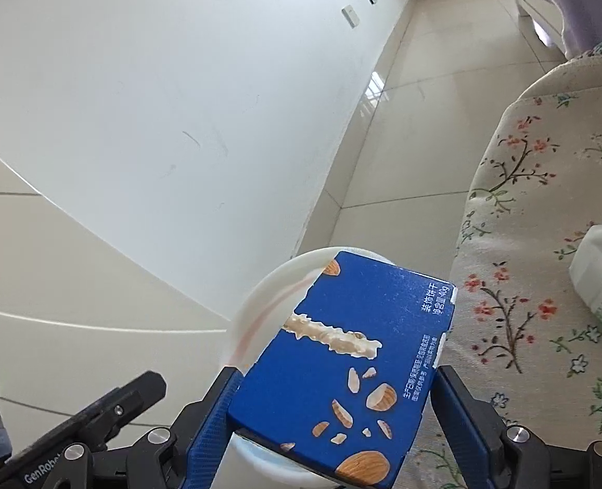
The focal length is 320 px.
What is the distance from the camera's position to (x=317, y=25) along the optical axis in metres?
0.816

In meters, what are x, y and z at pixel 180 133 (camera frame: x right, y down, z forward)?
(-0.204, -0.190, 0.492)

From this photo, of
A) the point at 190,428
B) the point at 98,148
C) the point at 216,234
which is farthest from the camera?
the point at 216,234

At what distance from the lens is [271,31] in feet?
2.198

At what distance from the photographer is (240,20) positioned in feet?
1.947

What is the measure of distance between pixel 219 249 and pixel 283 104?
372 millimetres

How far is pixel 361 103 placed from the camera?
0.951 metres

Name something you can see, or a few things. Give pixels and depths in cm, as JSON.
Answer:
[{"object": "floral cloth", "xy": [571, 141], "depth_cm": 15.1}, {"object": "blue biscuit box", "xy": [347, 369], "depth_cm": 9.8}]

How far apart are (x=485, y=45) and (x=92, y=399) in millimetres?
1474

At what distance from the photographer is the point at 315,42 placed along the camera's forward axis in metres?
0.800

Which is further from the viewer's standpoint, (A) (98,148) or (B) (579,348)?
(A) (98,148)

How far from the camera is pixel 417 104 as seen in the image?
0.901m

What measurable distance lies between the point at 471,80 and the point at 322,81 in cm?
48.1

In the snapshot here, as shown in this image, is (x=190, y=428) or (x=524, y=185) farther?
(x=524, y=185)

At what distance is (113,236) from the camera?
39.8 centimetres

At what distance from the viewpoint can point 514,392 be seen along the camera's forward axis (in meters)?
0.115

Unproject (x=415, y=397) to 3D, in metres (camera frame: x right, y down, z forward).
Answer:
(0.035, 0.047, 0.087)
